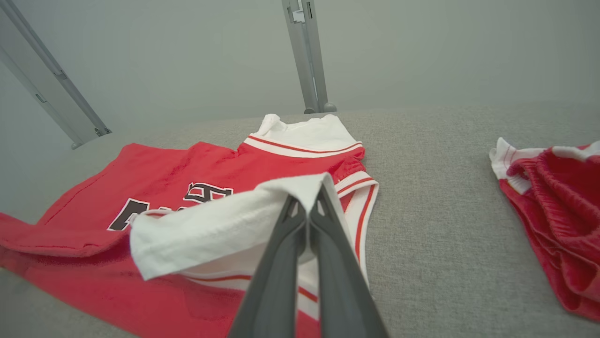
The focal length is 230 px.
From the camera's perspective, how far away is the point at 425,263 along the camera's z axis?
6.41 inches

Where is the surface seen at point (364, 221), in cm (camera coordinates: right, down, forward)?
(5.7, 4.6, 19.6)

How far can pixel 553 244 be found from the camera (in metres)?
0.14

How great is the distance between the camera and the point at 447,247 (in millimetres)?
168

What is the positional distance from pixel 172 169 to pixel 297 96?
41.6 cm

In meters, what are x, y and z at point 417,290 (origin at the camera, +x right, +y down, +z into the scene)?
(0.080, 0.082, 0.152)

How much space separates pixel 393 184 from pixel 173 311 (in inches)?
8.32

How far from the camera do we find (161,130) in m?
0.45

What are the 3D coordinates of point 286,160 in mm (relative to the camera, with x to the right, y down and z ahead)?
(-14, -9, 274)

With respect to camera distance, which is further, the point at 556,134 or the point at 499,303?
the point at 556,134

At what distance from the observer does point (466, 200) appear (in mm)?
194

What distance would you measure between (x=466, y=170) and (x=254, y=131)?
279mm

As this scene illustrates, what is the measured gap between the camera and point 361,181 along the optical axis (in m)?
0.22

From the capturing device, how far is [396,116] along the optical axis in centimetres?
31.7

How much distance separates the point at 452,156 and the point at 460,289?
0.14 m

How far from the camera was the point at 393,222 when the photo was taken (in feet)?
0.63

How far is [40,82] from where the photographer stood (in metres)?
0.79

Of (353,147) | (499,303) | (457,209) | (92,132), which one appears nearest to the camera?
(499,303)

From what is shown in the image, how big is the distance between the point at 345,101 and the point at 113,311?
59.0 centimetres

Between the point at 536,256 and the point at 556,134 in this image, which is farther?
the point at 556,134

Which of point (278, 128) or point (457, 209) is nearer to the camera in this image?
point (457, 209)

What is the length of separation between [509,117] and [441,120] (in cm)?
7.8

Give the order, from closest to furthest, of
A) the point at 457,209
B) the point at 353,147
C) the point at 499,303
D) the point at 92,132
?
the point at 499,303 < the point at 457,209 < the point at 353,147 < the point at 92,132
